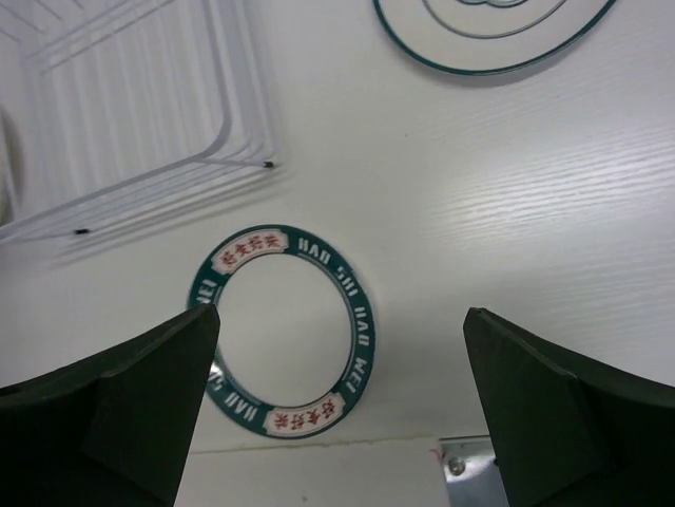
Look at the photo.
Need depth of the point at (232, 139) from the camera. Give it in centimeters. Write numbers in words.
Thirty-eight centimetres
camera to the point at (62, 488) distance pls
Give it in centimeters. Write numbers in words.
Seven centimetres
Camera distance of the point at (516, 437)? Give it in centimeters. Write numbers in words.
Eleven centimetres
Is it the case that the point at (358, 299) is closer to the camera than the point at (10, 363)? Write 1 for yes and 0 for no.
1
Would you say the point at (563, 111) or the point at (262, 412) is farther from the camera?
The point at (262, 412)
